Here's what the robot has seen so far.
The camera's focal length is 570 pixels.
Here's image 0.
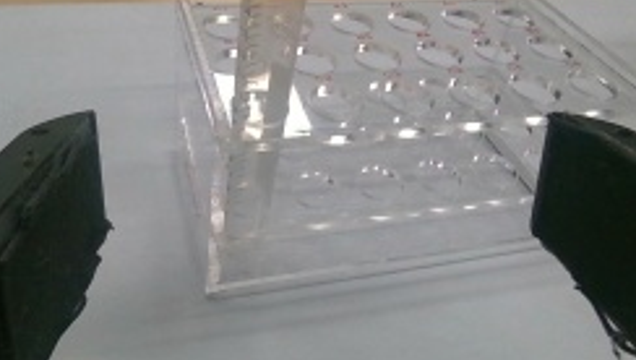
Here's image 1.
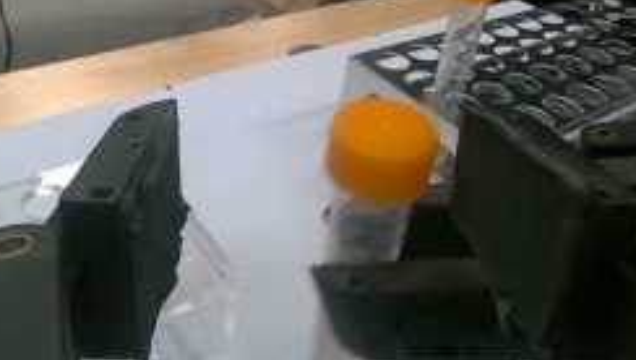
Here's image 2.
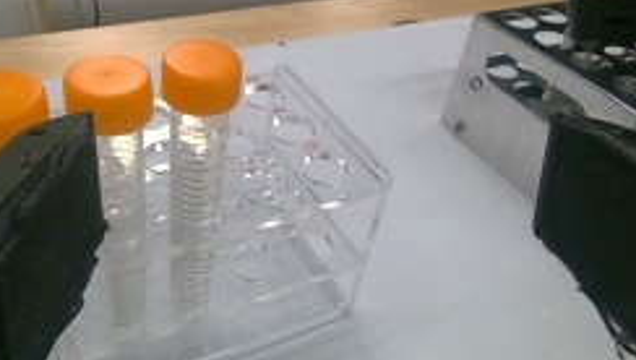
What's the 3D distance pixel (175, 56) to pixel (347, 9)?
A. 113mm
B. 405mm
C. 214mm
B.
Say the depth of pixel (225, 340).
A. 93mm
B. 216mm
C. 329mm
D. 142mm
B.
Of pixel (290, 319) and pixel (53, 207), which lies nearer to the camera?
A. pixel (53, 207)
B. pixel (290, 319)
A.
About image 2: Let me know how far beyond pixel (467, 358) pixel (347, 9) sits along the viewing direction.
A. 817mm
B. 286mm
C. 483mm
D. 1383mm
B.
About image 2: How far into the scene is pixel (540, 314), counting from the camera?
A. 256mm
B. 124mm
A.
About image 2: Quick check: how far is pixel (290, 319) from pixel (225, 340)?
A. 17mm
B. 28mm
B.
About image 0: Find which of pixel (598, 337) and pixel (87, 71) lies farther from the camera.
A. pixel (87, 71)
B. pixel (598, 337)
A.
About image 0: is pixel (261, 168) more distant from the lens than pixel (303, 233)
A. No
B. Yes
A.
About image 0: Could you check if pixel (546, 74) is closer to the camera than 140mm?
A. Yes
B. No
B.
